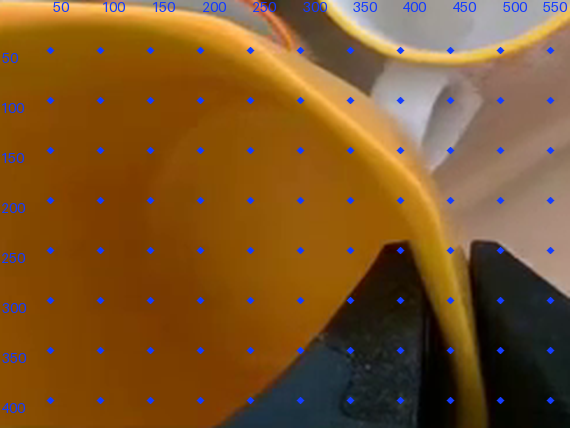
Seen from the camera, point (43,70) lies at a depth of 11 cm.
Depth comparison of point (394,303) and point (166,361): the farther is point (166,361).
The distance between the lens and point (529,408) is 7 cm.
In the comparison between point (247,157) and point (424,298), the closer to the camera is point (424,298).
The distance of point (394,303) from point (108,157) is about 7 cm.
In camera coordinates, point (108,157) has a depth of 14 cm.
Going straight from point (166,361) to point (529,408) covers 9 cm.
